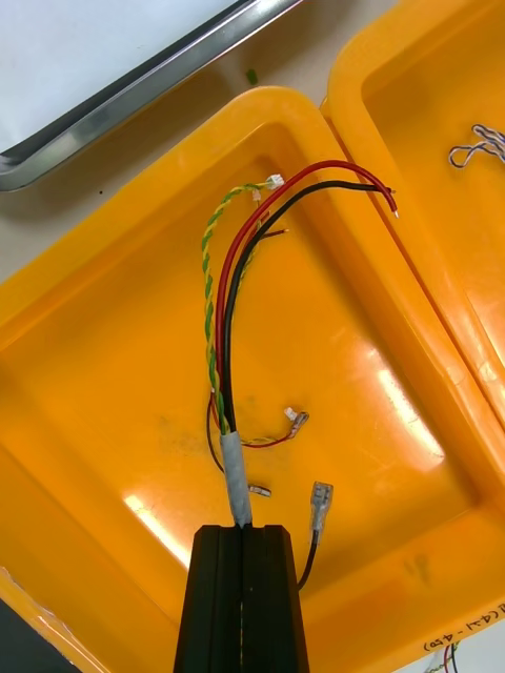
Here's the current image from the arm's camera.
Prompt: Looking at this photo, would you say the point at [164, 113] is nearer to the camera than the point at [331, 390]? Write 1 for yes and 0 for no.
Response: 1

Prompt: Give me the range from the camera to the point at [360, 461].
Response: about 301 millimeters

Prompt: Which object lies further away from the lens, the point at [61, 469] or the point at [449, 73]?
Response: the point at [61, 469]

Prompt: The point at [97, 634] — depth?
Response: about 278 millimeters

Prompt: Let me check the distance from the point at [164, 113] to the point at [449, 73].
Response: about 164 millimeters

